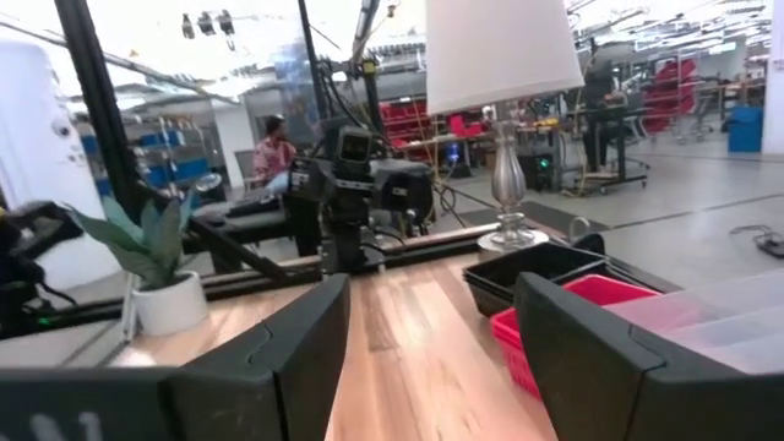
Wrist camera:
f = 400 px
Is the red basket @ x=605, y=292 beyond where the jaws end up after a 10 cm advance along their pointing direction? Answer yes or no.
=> yes
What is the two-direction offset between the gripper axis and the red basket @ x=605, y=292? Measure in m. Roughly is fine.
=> Shift 0.22 m right and 0.17 m down.
